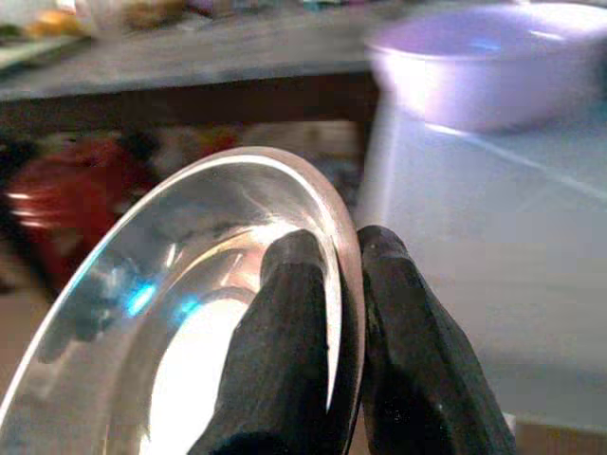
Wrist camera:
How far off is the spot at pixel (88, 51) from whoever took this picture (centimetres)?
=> 74.8 cm from the camera.
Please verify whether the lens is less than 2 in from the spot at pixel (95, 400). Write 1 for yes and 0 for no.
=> 0
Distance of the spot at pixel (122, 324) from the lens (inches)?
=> I'd say 6.6 in.
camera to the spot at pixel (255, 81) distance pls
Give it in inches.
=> Its depth is about 18.2 in.
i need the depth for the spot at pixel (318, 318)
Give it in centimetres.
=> The spot at pixel (318, 318) sits about 6.4 cm away.
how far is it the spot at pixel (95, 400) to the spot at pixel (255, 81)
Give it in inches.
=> About 15.5 in apart.
